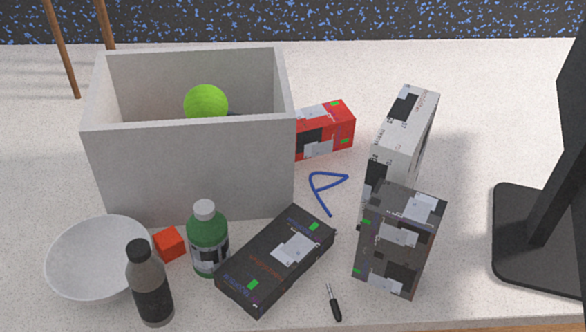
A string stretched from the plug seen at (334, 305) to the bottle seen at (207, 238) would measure twenty-one centimetres.
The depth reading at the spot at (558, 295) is eighty centimetres.
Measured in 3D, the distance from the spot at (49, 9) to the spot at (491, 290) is ninety-one centimetres.
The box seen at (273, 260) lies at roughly seventy-nine centimetres from the camera.
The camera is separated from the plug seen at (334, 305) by seventy-six centimetres.
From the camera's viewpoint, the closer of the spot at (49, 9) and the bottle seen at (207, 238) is the bottle seen at (207, 238).
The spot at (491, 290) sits eighty centimetres from the camera.
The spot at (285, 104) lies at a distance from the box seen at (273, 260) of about twenty-four centimetres.
